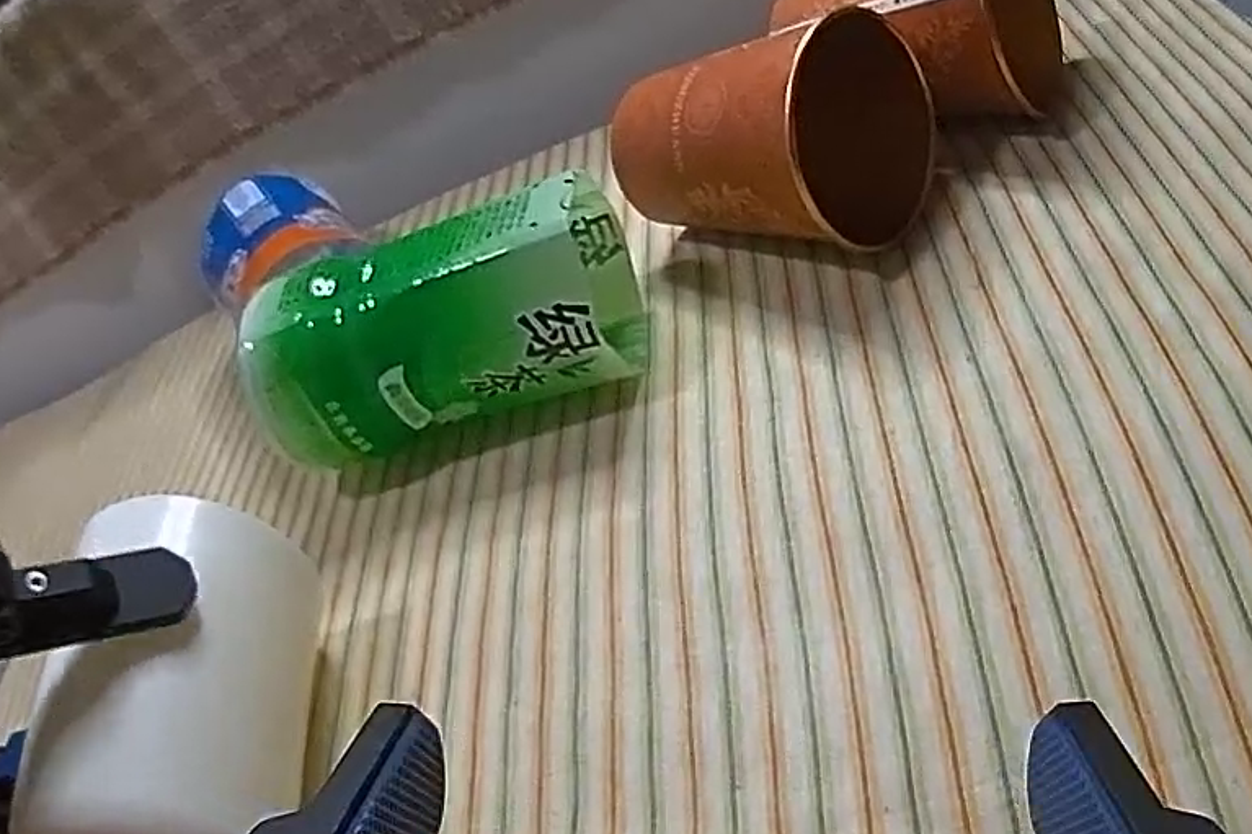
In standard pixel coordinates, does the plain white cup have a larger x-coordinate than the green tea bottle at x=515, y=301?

No

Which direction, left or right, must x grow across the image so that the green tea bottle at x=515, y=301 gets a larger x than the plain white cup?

Right

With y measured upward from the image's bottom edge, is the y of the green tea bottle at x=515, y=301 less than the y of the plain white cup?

No

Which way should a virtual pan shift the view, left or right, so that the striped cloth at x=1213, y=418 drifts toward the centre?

Right

